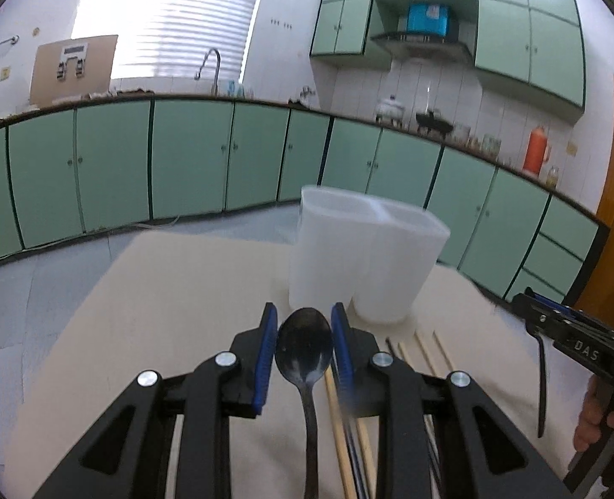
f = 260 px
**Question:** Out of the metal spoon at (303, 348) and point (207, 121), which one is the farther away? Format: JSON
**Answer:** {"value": "point (207, 121)"}

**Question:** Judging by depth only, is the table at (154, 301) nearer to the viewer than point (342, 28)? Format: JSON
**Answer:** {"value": true}

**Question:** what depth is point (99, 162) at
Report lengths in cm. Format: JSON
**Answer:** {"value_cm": 96.5}

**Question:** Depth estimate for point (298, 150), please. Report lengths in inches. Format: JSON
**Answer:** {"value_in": 73.4}

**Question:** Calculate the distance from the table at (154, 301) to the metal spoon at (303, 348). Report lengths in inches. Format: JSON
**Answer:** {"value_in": 8.4}

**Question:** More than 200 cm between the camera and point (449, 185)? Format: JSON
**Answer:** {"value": false}

